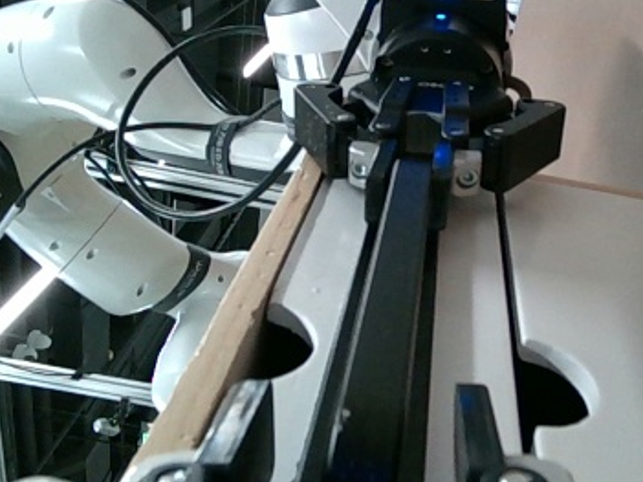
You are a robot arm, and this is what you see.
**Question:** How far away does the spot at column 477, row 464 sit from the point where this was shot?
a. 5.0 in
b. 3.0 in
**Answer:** a

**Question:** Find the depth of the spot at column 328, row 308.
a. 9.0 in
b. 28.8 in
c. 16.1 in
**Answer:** a

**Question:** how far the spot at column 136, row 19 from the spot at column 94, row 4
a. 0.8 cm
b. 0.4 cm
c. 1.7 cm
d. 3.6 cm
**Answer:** d

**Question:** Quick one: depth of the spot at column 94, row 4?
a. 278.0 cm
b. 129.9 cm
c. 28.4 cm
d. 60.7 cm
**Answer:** d

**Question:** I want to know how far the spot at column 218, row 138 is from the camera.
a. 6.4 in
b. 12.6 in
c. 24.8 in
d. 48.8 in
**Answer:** c

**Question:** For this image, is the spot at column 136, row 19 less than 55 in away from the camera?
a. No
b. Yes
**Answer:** b

